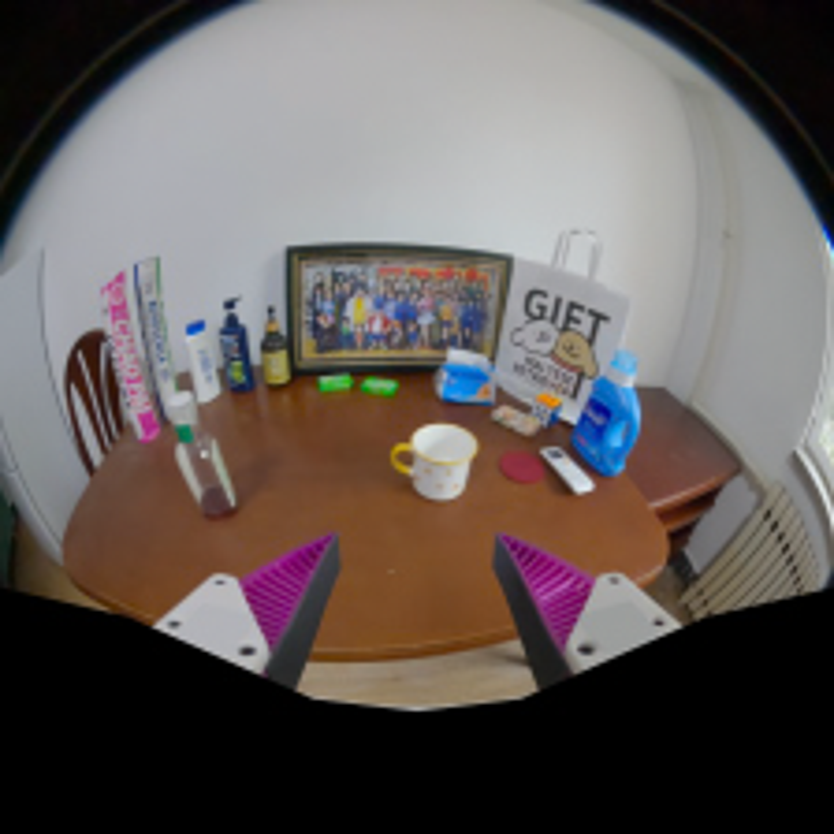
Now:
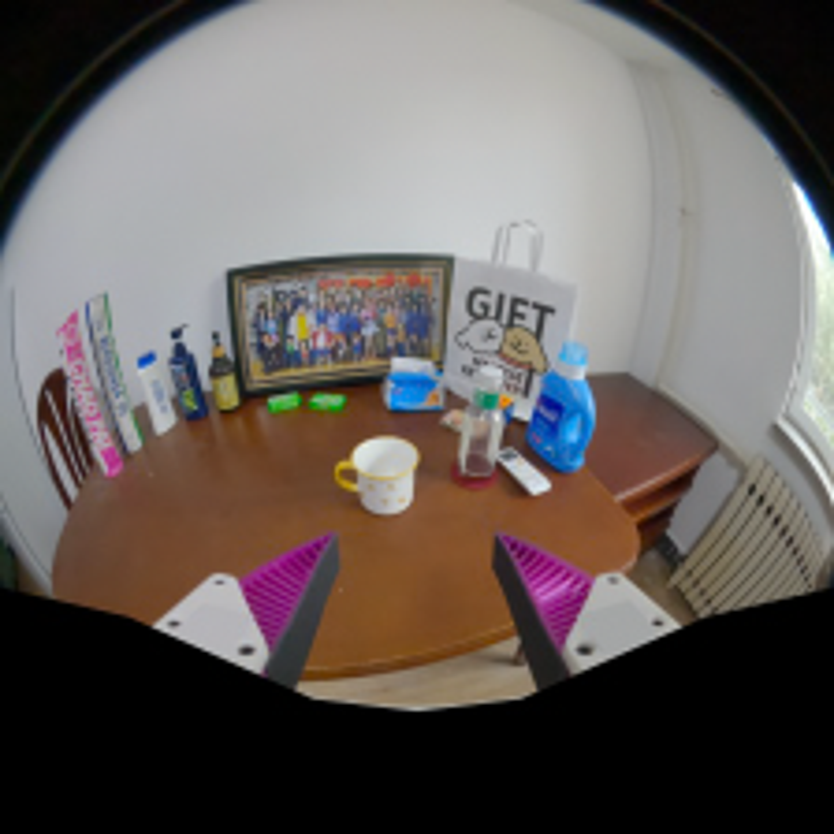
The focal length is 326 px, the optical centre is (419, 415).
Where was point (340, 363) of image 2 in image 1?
[394, 349]
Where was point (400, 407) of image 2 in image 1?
[451, 398]
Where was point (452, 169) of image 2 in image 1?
[514, 171]
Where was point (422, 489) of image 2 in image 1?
[474, 478]
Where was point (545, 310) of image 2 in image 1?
[600, 318]
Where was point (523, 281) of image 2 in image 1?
[580, 287]
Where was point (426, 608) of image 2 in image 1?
[472, 594]
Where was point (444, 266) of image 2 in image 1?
[502, 264]
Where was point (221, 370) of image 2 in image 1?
[273, 345]
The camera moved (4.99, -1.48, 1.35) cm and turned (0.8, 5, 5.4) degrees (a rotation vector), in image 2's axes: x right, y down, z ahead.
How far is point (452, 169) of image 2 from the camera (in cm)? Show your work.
Match in image 1: (514, 171)
Lens distortion: too large to triangulate
Estimated depth ≈ 71.6 cm
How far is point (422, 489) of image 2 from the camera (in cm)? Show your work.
Match in image 1: (474, 478)
Lens distortion: small
With the camera's turn undone = (474, 478) rotated by (-0.8, -5, -5.4) degrees = (451, 478)
Shift in x = 451 − 422 = 29 px
Pixels from centre = 451 − 419 = 32 px
Depth = (focal length × move right − pixels from centre × move ahead) / shift = (326 × 4.99 − 32 × 1.35) / 29 = (1626.74 − 43.2) / 29 = 1583.54 / 29 = 54.6 cm
